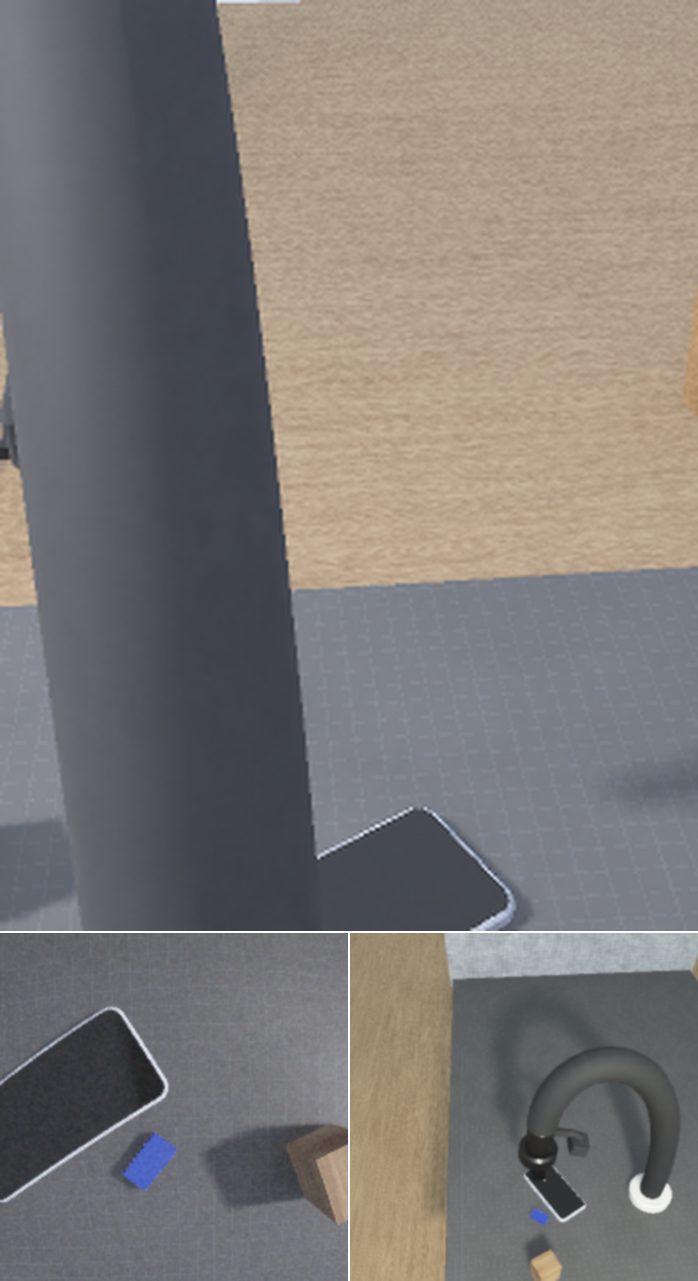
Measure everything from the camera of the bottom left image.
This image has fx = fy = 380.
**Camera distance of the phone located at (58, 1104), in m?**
0.242m

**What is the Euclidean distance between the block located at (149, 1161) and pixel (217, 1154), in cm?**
4.7cm

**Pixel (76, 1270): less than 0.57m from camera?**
Yes

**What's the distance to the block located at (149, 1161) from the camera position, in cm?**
24.5cm

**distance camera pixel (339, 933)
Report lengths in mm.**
252mm

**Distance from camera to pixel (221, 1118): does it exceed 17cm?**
Yes

